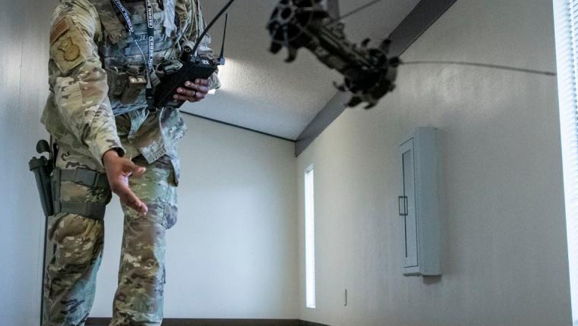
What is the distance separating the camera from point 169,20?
2252 mm

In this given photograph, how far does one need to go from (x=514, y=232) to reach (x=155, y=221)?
1.32 metres

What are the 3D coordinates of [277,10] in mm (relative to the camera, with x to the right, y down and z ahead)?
(-11, -150, 761)

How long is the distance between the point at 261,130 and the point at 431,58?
16.7ft

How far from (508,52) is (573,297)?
100 cm

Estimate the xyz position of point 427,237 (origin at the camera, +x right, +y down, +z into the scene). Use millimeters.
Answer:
(657, 355, 3672)

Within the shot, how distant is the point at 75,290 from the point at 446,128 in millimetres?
1946

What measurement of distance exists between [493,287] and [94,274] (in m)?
1.52

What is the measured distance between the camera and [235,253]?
8706mm

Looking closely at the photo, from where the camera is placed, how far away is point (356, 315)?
18.1 ft

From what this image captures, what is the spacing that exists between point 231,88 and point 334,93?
1371 mm

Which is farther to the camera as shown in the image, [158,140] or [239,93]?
[239,93]

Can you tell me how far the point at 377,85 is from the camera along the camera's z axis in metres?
0.75

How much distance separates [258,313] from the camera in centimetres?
859

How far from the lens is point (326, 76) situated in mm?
5704

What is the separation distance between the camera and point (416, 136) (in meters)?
3.74

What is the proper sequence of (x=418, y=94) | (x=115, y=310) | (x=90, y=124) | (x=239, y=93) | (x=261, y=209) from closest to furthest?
(x=90, y=124) < (x=115, y=310) < (x=418, y=94) < (x=239, y=93) < (x=261, y=209)

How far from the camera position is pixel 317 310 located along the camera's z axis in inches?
283

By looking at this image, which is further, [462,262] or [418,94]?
[418,94]

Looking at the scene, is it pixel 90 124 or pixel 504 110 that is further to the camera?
pixel 504 110

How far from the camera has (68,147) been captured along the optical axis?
7.61 feet

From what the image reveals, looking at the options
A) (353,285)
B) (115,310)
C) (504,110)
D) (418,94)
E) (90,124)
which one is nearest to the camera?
(90,124)

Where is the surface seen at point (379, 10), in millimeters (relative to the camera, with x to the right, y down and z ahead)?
(488, -818, 4163)
